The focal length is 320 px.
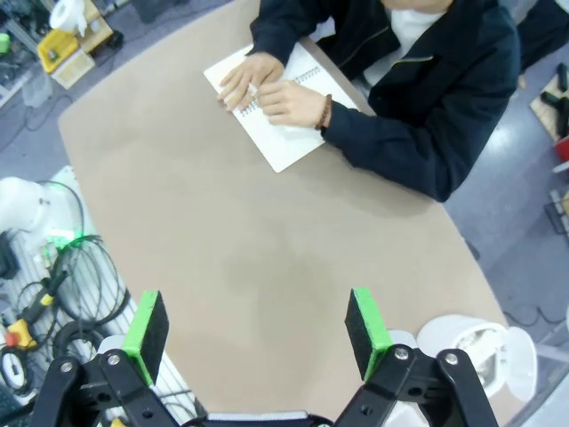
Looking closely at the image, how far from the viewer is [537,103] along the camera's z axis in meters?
1.54

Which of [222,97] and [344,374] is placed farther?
[222,97]

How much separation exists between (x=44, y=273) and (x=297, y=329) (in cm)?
65.7

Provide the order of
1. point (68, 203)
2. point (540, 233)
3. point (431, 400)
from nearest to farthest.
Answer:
point (431, 400) < point (68, 203) < point (540, 233)

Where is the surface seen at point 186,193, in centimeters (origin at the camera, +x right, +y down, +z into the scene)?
(-18.6, -5.3, 59.3)

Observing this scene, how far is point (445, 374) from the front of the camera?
80 millimetres

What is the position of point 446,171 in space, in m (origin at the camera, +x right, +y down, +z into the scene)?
(0.281, -0.087, 0.509)

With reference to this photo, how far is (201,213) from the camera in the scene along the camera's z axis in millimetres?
587

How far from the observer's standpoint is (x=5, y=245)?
0.70 m

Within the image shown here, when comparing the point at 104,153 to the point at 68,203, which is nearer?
the point at 104,153

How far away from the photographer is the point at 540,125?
1.54m

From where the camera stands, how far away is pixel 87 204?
0.59m

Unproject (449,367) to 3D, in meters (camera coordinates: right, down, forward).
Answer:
(0.050, 0.045, 0.083)

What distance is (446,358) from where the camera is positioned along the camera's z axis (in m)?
0.09

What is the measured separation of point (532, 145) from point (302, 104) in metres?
1.83

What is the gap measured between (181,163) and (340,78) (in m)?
0.37

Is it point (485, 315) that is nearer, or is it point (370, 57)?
point (485, 315)

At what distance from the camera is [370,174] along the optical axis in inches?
23.28

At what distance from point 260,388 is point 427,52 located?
0.68 m

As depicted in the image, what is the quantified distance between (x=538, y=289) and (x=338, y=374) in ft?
5.29

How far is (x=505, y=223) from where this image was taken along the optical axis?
1.47 metres

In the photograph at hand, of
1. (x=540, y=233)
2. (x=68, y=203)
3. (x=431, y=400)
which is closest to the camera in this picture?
(x=431, y=400)

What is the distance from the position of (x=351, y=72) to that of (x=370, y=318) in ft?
2.36
